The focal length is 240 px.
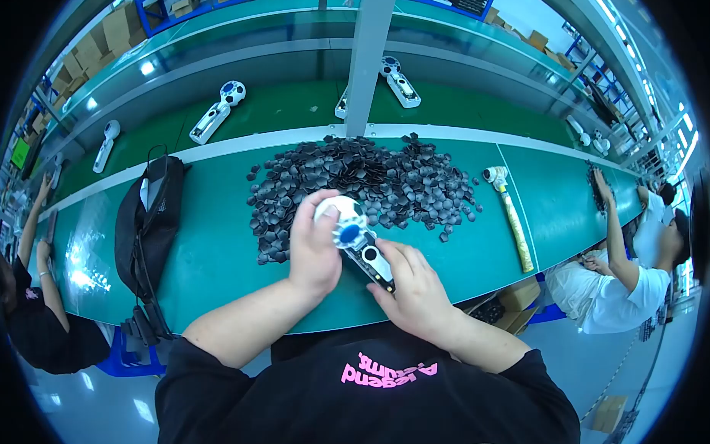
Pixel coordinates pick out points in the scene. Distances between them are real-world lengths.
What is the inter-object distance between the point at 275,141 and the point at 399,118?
1.005 feet

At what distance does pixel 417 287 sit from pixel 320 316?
0.152 metres

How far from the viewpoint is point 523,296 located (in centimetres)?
92.4

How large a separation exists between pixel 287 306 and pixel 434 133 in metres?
0.471

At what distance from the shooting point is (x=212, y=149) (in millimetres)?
414

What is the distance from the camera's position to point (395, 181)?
428 mm

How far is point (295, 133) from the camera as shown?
0.448 m

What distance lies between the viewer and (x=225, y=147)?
417 millimetres

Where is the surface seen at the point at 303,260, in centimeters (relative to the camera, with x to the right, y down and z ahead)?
(-5.9, 4.4, 26.3)

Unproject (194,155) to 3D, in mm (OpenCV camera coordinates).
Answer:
(-339, -142, 398)

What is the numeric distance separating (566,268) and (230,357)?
1297mm

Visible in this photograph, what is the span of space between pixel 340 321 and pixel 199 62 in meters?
1.121

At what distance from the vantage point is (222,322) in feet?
0.820

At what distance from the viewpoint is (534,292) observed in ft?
3.031

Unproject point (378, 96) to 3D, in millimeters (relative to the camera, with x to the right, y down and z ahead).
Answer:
(61, -323, 540)

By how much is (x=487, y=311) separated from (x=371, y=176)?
1097 millimetres

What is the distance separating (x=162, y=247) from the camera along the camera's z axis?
1.060 feet

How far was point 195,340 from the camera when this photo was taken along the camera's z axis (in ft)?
0.761
